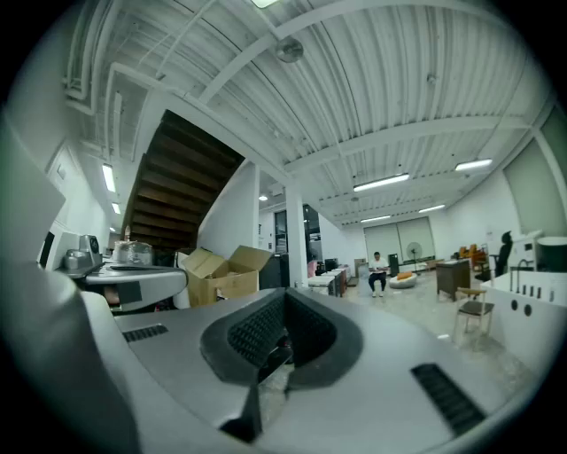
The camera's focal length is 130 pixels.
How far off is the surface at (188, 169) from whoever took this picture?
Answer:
5.4 ft
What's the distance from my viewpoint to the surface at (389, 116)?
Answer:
4.0 ft
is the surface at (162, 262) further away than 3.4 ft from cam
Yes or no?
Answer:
yes
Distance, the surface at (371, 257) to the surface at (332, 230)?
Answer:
6.8 ft
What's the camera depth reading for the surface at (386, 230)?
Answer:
16.1 ft
